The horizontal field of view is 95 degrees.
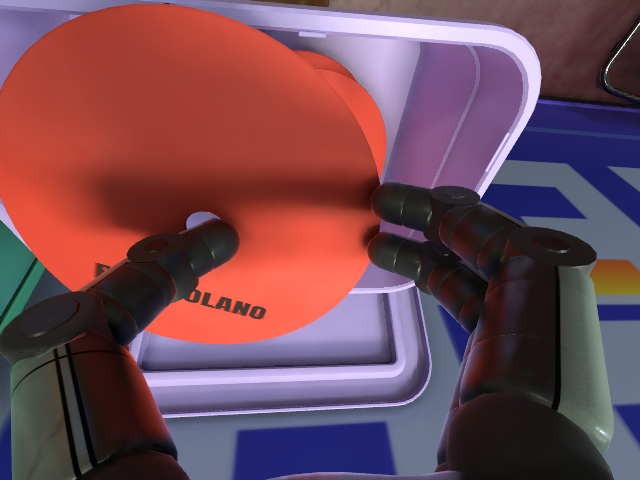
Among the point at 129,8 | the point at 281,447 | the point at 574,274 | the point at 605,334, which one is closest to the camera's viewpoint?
the point at 574,274

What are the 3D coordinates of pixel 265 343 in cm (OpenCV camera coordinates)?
(-5.4, 10.3, 29.2)

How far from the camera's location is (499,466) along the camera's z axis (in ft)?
0.116

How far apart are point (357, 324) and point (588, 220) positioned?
51.2 centimetres

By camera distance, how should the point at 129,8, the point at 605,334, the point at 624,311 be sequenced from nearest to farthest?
1. the point at 129,8
2. the point at 605,334
3. the point at 624,311

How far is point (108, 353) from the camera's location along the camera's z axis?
64 mm

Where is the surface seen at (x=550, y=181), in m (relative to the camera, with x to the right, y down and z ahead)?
(0.480, -0.122, 0.610)

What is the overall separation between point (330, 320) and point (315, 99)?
0.250m

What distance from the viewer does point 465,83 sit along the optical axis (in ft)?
0.640

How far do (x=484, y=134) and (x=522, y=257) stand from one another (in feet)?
0.486

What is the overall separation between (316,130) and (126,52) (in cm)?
6.2

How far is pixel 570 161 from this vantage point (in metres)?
0.682

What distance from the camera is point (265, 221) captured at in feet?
0.404

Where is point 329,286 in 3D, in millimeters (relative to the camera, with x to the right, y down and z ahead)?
(5, 23, 145)

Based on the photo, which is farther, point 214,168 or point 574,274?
point 214,168

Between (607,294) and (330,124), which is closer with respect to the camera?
(330,124)

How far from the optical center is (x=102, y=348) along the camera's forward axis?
6.5 cm

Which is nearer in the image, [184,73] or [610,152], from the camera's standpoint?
[184,73]

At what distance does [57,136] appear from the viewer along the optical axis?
3.95 inches

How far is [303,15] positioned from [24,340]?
0.458ft

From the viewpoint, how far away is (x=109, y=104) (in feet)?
0.315

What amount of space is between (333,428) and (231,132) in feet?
0.876

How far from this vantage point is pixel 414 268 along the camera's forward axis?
0.369 ft
